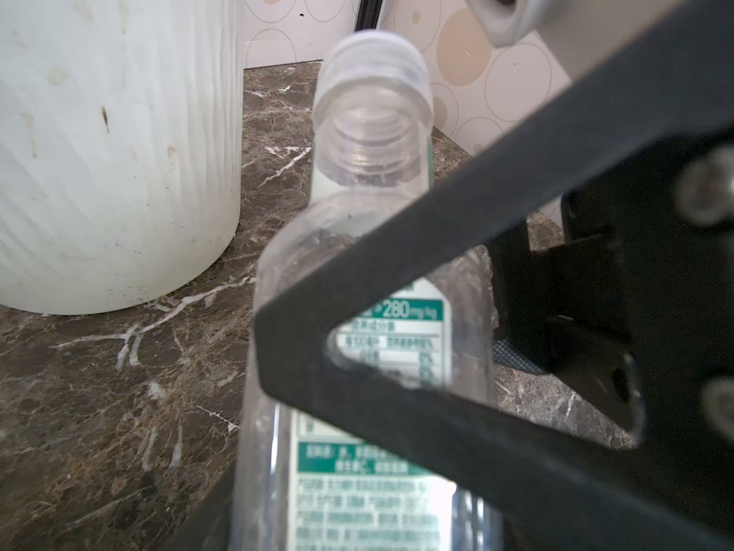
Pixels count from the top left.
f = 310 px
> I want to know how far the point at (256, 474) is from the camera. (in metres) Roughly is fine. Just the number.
0.06
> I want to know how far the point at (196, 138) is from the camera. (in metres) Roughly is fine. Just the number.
0.18
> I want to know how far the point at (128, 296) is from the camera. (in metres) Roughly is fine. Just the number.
0.23
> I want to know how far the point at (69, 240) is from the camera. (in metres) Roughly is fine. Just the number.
0.17
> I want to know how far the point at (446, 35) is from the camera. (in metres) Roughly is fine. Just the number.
0.54
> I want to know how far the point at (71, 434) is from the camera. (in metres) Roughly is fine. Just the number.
0.19
